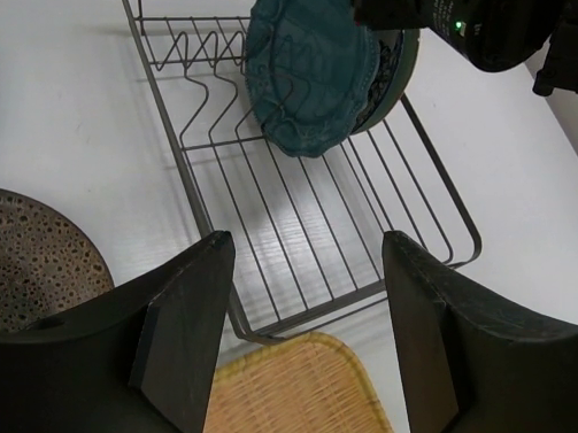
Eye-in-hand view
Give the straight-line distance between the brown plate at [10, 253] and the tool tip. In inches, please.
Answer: Distance from the fingertips to the brown plate at [10, 253]: 12.9in.
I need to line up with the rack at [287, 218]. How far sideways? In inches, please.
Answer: I need to move sideways to line up with the rack at [287, 218], and the move is 1.3in to the left.
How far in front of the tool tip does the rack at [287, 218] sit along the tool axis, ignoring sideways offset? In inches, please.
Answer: In the pointing direction, the distance still to close between the jaws and the rack at [287, 218] is 7.8in.
